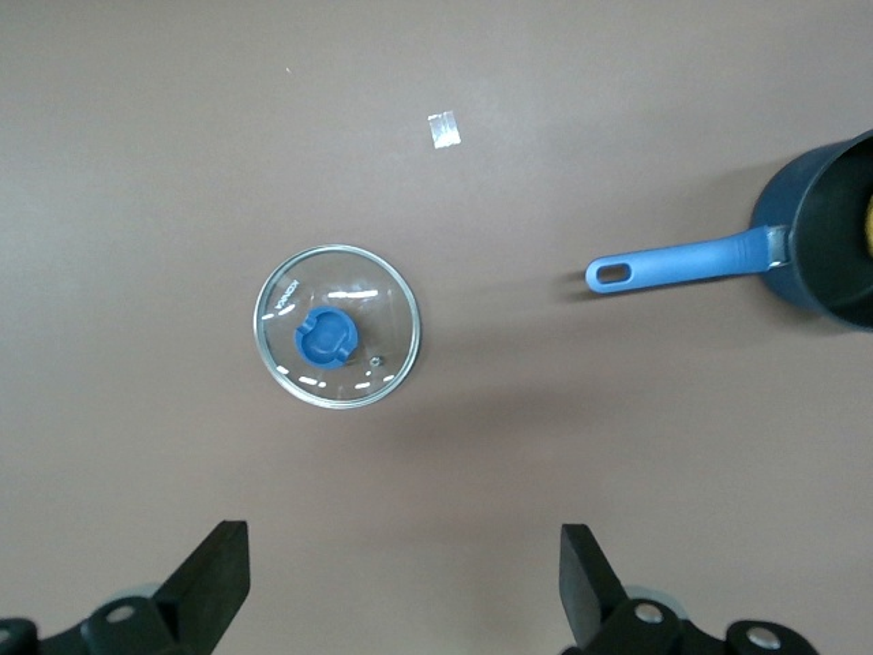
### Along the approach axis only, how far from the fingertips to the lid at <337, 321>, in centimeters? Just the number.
34.2

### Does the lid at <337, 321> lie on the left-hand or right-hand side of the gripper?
left

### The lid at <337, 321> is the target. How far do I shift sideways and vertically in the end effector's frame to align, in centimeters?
left: 8.8, then up: 4.4

